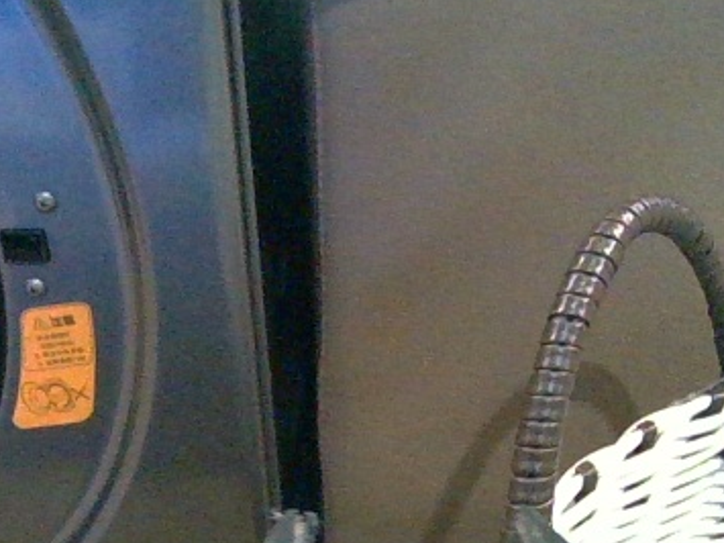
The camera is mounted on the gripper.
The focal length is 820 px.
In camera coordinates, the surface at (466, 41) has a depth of 0.31 metres.
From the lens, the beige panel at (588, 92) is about 0.32 metres away.
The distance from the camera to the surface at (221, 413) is 0.35 metres.
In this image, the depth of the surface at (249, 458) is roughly 0.36 metres.
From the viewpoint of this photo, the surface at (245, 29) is 0.30 metres away.
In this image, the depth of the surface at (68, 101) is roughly 0.29 metres.
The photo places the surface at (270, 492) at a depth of 0.38 metres.
